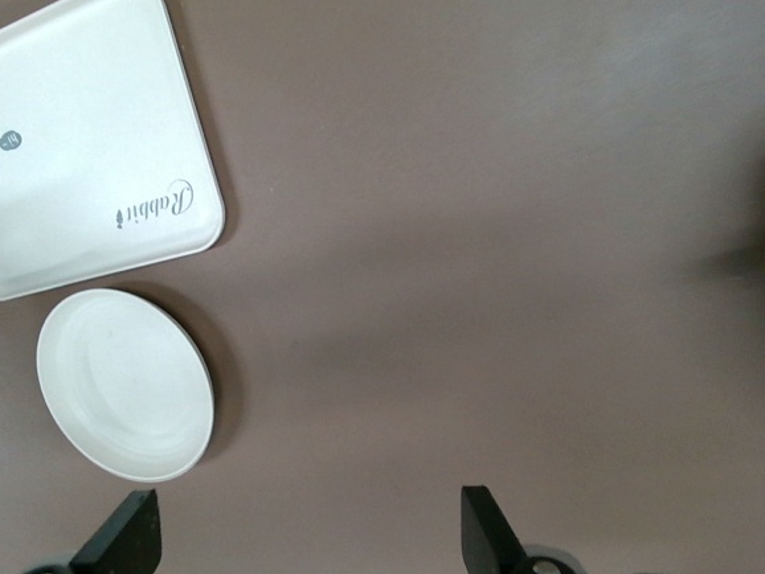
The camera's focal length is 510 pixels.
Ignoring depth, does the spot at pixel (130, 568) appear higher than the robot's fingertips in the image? No.
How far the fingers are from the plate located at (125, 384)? 40.3 centimetres.
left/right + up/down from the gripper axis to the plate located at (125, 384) 20.5 centimetres left, 5.4 centimetres down.
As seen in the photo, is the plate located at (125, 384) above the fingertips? Yes.
